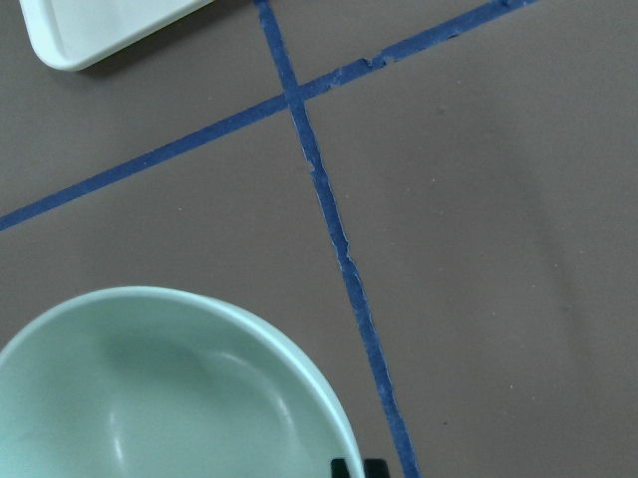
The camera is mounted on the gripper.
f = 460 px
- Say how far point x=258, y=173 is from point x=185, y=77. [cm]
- 8.4 centimetres
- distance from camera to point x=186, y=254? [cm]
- 31.3 centimetres
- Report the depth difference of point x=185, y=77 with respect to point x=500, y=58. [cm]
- 5.4 centimetres
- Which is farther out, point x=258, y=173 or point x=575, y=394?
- point x=258, y=173
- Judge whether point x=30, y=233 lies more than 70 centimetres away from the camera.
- no
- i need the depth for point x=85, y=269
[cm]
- 33.6 centimetres
